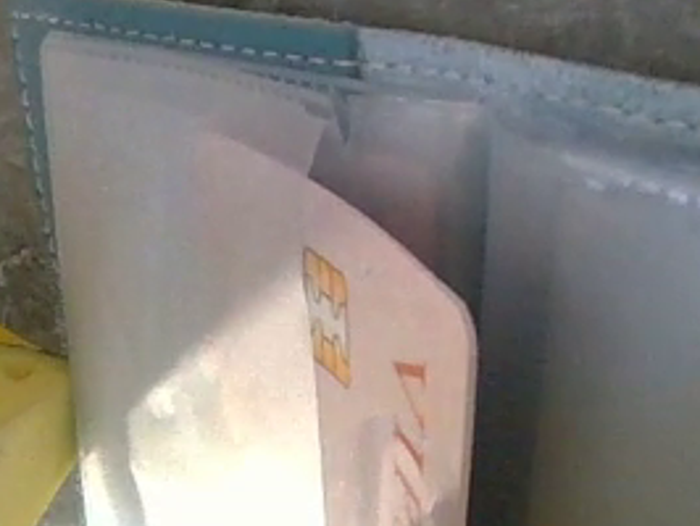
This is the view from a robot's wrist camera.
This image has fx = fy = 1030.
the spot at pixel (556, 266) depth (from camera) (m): 0.089
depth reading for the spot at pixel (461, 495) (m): 0.082
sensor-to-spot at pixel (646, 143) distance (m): 0.081
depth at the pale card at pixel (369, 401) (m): 0.096
